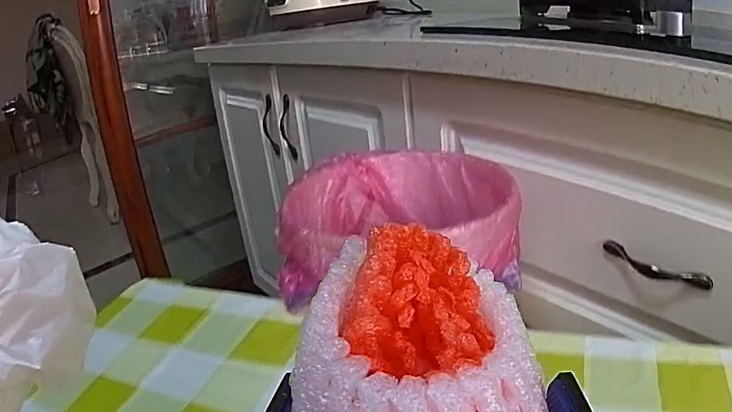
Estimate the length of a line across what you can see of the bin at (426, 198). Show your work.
Real span ≈ 22.5 cm
Edge pixels: (277, 235), (522, 213)
Apparent span = √((522 - 277)² + (235 - 213)²) = 246 px
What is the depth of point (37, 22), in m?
1.785
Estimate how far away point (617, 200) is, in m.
0.514
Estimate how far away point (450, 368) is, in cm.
9.9
